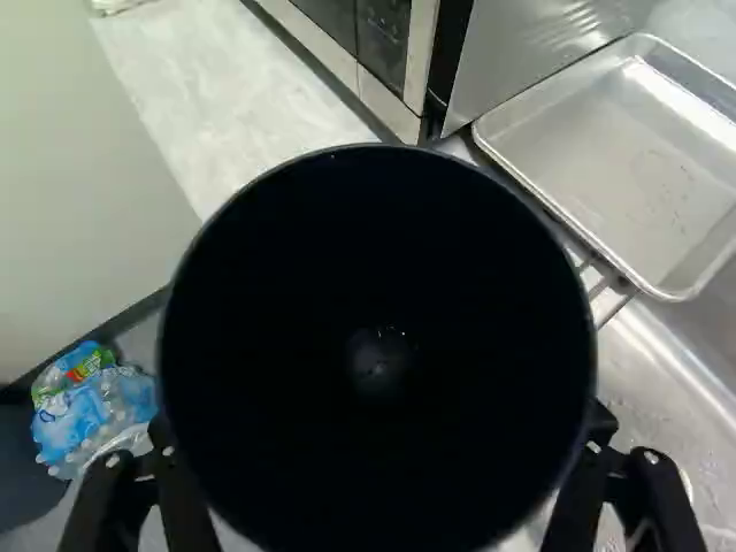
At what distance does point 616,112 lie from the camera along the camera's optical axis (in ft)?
1.01

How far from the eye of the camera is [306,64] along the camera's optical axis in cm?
33.3

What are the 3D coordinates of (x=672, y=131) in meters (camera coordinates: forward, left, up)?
(0.299, -0.335, 0.180)

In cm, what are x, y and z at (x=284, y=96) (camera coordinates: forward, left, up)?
(31.7, 11.0, 22.5)

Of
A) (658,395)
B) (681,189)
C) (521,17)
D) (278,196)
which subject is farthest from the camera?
(658,395)

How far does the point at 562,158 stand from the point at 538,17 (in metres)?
0.13

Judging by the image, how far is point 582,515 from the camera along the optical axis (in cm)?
8.3

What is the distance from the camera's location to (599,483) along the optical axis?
0.09 m

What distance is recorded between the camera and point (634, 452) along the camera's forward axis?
0.10m

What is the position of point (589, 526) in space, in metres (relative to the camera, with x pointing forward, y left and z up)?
(0.080, -0.063, -0.071)

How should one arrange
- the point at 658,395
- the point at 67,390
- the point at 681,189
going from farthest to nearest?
1. the point at 67,390
2. the point at 658,395
3. the point at 681,189

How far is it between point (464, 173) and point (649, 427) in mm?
539

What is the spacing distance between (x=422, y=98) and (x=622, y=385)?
48.4 cm

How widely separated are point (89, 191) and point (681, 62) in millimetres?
1164

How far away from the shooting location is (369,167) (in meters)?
0.08

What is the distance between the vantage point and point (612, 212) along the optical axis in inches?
10.10

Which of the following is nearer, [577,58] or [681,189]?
[681,189]

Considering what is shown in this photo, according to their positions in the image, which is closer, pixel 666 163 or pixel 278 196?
pixel 278 196

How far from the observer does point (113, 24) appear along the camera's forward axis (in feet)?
1.21

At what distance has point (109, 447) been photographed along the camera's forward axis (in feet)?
2.84

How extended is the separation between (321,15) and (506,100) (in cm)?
19.3

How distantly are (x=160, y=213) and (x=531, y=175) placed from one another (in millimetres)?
1017

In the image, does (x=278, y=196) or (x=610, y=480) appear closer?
(x=278, y=196)
